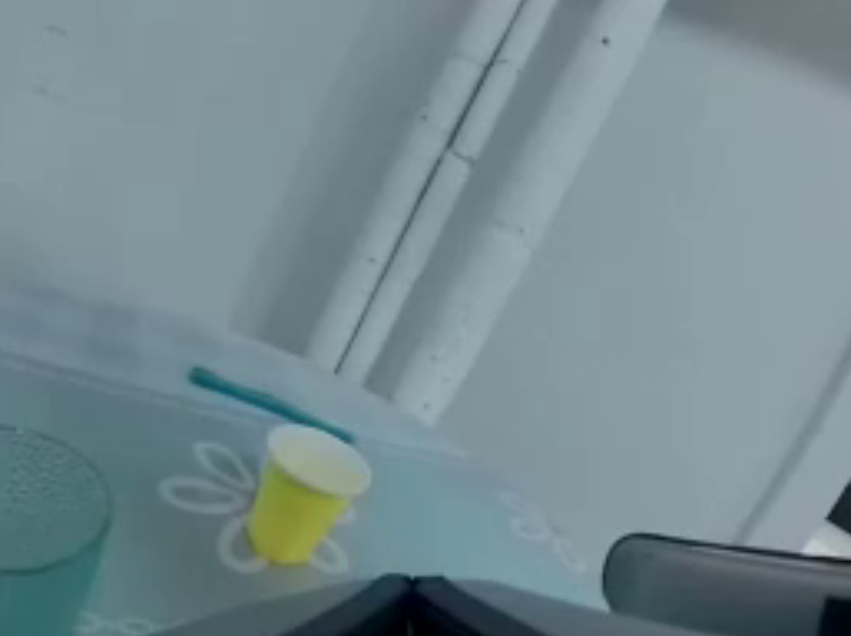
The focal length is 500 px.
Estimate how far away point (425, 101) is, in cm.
72.9
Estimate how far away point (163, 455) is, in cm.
36.3
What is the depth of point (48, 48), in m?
0.490
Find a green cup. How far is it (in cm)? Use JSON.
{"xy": [1, 515], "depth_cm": 16.2}
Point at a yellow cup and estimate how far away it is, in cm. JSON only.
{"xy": [316, 475], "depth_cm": 30.6}
